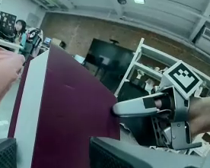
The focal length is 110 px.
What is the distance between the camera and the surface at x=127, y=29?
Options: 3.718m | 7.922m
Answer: 3.718m
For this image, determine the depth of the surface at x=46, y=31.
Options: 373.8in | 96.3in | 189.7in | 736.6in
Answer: 189.7in
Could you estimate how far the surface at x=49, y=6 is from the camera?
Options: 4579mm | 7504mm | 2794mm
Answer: 4579mm
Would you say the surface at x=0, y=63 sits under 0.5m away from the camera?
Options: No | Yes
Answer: Yes
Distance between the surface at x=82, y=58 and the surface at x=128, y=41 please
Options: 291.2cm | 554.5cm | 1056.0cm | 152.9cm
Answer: 152.9cm
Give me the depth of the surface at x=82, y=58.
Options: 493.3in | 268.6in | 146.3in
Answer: 146.3in
